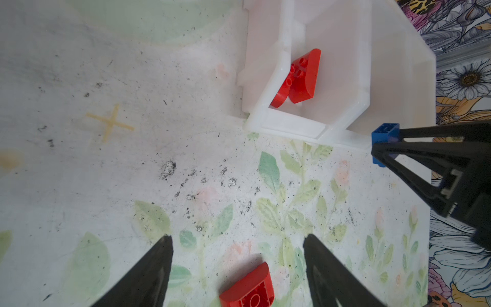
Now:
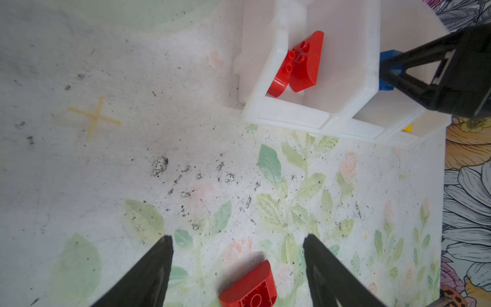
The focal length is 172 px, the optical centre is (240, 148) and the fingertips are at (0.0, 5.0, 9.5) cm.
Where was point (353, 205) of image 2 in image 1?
[346, 211]
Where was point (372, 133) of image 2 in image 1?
[364, 144]
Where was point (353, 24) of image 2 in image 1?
[347, 44]
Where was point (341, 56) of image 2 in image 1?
[336, 72]
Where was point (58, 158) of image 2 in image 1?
[75, 160]
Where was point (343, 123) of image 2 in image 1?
[338, 133]
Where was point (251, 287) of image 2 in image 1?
[250, 287]
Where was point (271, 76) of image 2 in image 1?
[274, 90]
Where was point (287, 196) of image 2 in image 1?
[284, 200]
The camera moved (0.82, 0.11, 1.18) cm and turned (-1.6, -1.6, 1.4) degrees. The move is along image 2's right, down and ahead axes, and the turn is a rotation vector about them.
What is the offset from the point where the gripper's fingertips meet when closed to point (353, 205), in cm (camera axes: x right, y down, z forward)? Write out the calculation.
Match in image 1: (346, 211)
Lens distortion: small
With the camera's turn undone = (346, 211) rotated by (1.6, 1.6, -1.4) degrees = (353, 204)
Disparity in y = 204 − 205 = -1 px, too small to triangulate
Estimated depth ≈ 28.0 cm
Right of the camera ≈ 18.5 cm
Down from the camera ≈ 8.6 cm
Offset = (right, down, depth) − fingertips = (18.5, 8.6, 28.0) − (0.0, 5.0, 9.5) = (18.5, 3.6, 18.5) cm
If I closed now, would that point be between the fingertips? no
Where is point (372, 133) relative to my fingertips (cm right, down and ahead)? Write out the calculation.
Match in image 1: (364, 144)
Lens distortion: small
With the camera's turn undone = (364, 144) rotated by (1.6, 1.6, -1.4) degrees = (371, 136)
Disparity in y = 136 − 133 = 3 px, too small to triangulate
Estimated depth ≈ 23.9 cm
Right of the camera ≈ 18.4 cm
Down from the camera ≈ -1.9 cm
Offset = (right, down, depth) − fingertips = (18.4, -1.9, 23.9) − (0.0, 5.0, 9.5) = (18.4, -6.9, 14.4) cm
If I closed now, would that point be between the fingertips? no
